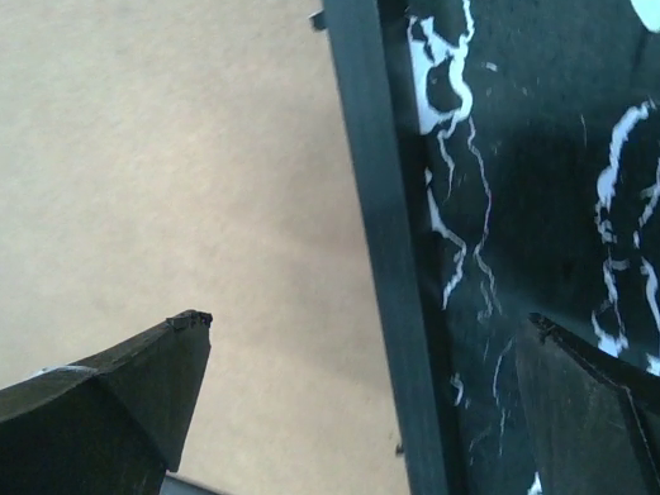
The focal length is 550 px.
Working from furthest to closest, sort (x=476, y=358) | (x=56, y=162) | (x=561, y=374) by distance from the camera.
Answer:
(x=56, y=162) → (x=476, y=358) → (x=561, y=374)

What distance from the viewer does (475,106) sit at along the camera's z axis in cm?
14.0

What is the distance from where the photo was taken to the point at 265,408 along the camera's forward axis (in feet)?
0.794

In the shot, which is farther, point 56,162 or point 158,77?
point 56,162

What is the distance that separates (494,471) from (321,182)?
0.404ft

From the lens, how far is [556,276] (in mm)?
149

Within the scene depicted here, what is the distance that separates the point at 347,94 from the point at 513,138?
45 mm

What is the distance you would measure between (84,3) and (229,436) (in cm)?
19.2

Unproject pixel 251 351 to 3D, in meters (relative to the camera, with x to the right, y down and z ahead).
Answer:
(-0.031, 0.043, 0.228)

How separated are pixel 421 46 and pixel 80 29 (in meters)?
0.123

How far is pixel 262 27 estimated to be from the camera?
0.157 metres

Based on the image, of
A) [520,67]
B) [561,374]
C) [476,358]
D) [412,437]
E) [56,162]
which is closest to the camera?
[561,374]

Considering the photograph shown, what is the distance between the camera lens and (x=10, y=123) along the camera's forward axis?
242 millimetres

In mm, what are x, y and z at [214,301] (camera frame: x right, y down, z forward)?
(-45, 22, 225)

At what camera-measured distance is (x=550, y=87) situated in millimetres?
128

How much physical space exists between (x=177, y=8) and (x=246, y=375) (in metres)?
0.143

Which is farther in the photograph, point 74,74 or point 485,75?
point 74,74

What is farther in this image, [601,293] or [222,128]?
[222,128]

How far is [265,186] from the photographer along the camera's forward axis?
0.601 feet

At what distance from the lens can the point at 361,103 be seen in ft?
0.482

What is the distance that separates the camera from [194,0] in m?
0.165

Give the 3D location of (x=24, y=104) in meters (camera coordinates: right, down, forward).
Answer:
(-0.120, -0.057, 0.231)

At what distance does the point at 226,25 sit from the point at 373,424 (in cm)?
14.7
